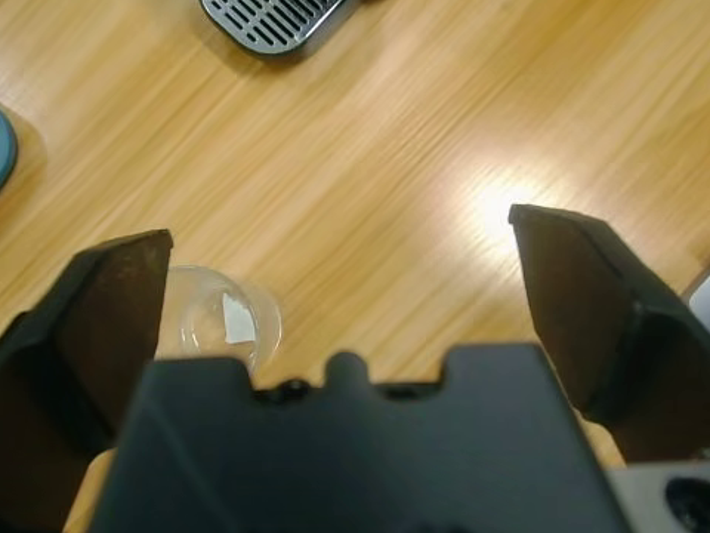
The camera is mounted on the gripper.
A string stretched from the spot at pixel (37, 3) to the spot at pixel (36, 122) would measure 86mm.
The direct distance between the spot at pixel (629, 347) and the spot at pixel (394, 82) works out to 259mm.
From the viewpoint of this photo, the spot at pixel (5, 493) is 64mm away.
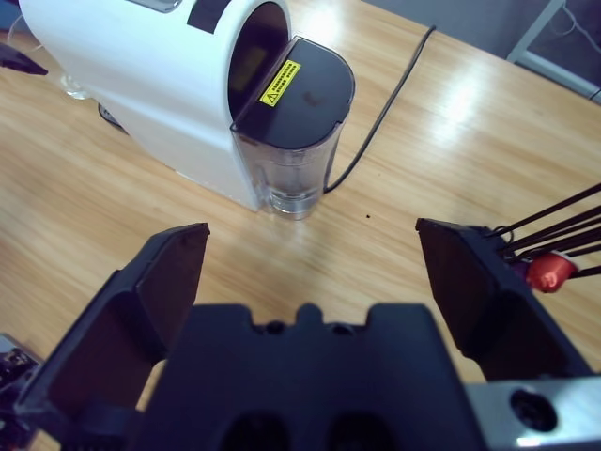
A string stretched from the red capsule located at (548, 267) to the machine located at (159, 75) would measure 328mm.
The direct distance between the spot at pixel (309, 76) and the spot at pixel (309, 141) works out to 58mm.
From the viewpoint of this photo, the red capsule located at (548, 267) is 222mm away.
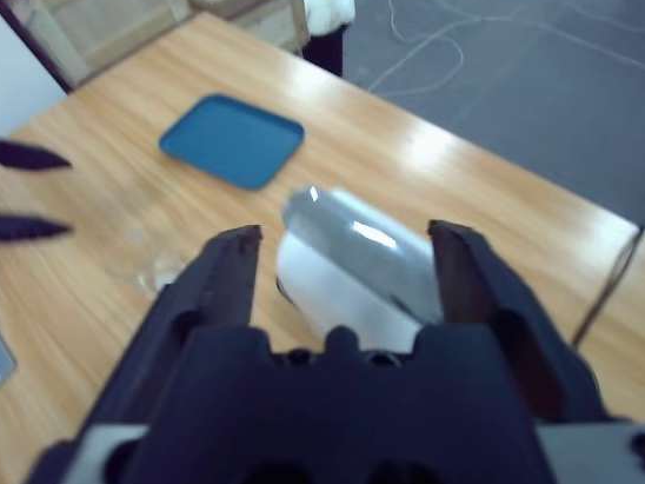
A string stretched from the machine located at (360, 258) to the tray located at (233, 138) would measure 472mm.
The direct distance between the spot at pixel (339, 211) and the spot at pixel (31, 292) works out to 516mm.
From the viewpoint of this photo, the spot at pixel (113, 197) is 604mm away.
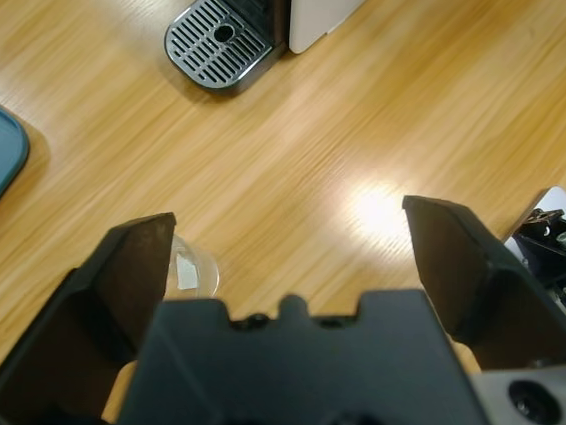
A string stretched from the spot at pixel (311, 295) to the spot at pixel (261, 269) would measure 53mm.
The direct distance between the spot at pixel (113, 198) and the spot at pixel (364, 170) works out to 243mm.
From the viewpoint of this photo, the spot at pixel (261, 269) is 278mm away.
